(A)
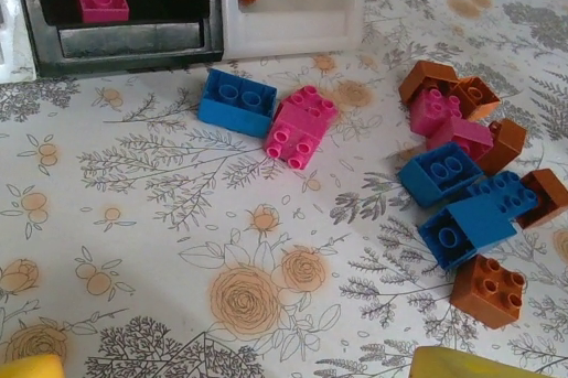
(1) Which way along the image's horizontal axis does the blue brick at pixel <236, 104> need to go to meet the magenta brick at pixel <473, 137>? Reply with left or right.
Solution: right
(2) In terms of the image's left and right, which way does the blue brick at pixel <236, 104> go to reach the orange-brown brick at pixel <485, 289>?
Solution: right
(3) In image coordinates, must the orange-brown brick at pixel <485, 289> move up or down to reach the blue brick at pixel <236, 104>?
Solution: up
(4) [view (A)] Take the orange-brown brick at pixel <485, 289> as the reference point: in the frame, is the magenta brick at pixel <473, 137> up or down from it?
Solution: up
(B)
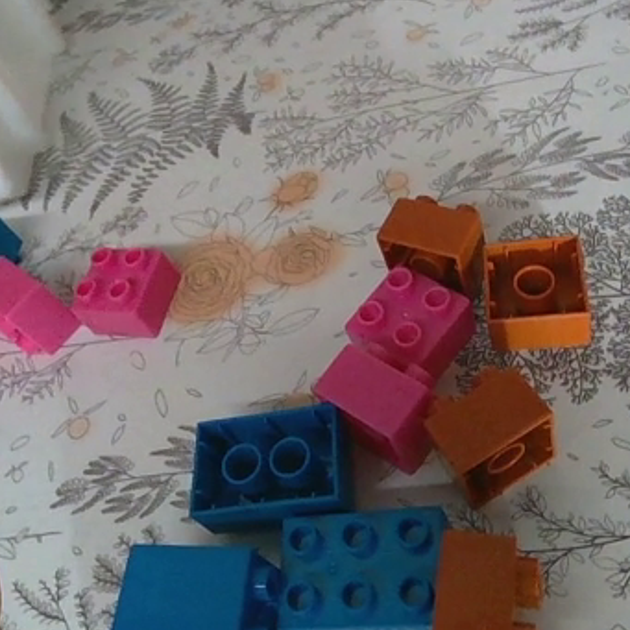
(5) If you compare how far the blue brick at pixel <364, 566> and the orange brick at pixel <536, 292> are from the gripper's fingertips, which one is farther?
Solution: orange brick
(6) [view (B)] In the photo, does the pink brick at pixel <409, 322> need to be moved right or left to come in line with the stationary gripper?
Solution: left
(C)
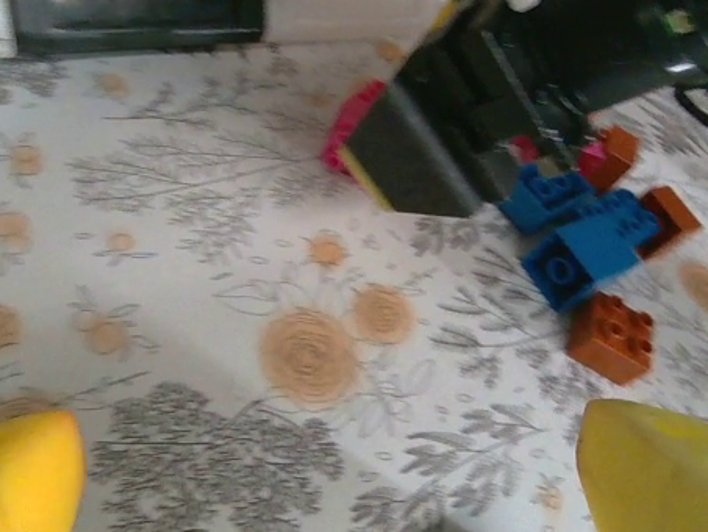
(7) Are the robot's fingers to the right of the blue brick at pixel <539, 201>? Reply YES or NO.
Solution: NO
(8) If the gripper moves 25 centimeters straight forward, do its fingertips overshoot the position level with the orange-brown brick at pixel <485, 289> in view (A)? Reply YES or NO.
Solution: YES
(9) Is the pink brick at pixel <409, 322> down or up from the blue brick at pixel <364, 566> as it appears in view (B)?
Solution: up
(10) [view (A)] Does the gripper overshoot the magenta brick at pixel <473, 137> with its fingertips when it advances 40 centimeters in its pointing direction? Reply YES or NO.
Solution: YES
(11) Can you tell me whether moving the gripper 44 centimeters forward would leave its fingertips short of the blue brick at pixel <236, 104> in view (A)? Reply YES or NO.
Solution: NO
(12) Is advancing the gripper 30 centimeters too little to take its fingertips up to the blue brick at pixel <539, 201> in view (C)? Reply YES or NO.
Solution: NO
